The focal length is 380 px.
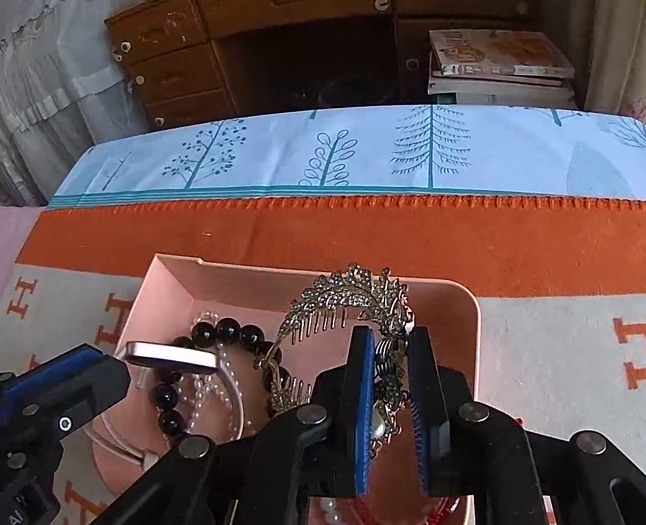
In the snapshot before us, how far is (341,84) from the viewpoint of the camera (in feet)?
3.668

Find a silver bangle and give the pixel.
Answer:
(171, 358)

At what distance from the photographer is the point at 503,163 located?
26.0 cm

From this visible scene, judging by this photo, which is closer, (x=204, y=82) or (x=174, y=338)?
(x=174, y=338)

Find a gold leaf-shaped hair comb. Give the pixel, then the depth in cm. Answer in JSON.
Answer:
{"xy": [351, 299], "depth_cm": 14.3}

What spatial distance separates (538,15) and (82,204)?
37.78 inches

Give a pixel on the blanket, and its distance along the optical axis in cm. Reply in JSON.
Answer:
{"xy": [589, 379], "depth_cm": 15.9}

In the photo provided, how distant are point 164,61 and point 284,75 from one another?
0.389m

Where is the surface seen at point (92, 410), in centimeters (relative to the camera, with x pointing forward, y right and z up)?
(11.8, -9.0, -5.6)

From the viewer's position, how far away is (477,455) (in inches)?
2.68

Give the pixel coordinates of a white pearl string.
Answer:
[336, 522]

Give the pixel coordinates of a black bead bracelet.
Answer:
(227, 333)

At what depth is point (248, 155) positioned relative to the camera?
0.330 meters

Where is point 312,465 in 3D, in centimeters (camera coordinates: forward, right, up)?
(7.4, -0.4, -4.3)

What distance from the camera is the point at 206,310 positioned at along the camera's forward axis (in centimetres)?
23.5

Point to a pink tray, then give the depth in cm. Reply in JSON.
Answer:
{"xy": [468, 317], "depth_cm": 15.7}

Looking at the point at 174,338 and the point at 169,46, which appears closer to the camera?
the point at 174,338

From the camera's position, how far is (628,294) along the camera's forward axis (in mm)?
176

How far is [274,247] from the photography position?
10.19 inches

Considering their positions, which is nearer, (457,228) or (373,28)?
(457,228)

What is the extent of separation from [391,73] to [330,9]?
317mm

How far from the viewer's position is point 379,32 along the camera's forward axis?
0.870 m
